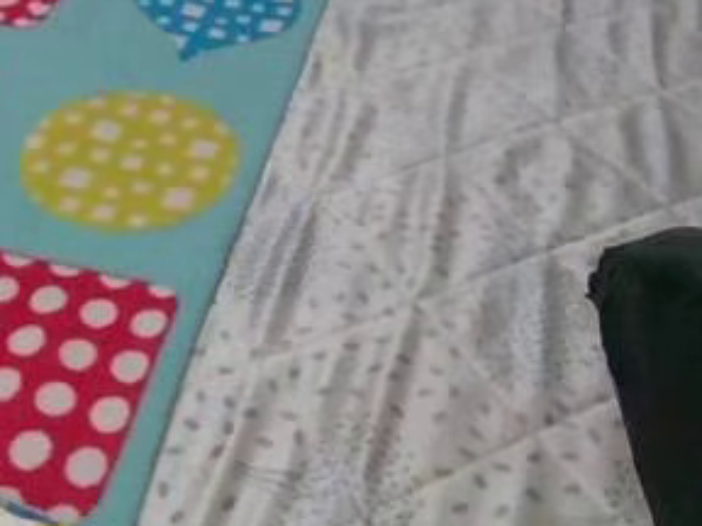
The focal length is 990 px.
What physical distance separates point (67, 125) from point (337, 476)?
0.293 meters

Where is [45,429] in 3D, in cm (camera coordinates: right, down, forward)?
(-14.4, 7.9, 45.4)

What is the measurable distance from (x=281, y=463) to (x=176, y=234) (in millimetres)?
158

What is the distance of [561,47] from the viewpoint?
0.768 m

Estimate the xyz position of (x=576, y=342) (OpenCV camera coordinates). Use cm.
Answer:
(12.0, 4.3, 55.6)

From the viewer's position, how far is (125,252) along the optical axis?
544 millimetres

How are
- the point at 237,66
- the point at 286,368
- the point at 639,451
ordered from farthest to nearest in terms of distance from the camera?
the point at 237,66
the point at 286,368
the point at 639,451

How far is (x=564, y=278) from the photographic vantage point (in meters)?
0.590

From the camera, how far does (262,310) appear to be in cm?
53.4

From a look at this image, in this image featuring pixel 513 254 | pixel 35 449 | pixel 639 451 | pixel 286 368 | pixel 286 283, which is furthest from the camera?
pixel 513 254

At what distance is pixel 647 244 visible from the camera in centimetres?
10.2

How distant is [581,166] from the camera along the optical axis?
66.6 centimetres

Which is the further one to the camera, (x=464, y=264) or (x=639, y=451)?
(x=464, y=264)

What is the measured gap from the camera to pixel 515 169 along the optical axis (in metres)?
0.653

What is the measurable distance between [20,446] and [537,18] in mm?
538

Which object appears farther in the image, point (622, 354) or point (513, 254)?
point (513, 254)

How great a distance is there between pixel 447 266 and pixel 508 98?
0.184 metres

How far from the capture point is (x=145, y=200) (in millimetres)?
576

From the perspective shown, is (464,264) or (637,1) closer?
(464,264)

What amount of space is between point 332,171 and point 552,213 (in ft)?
0.451

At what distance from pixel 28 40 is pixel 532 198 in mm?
361

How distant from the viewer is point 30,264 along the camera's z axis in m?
0.524

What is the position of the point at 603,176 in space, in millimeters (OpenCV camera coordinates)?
(162, -56, 663)
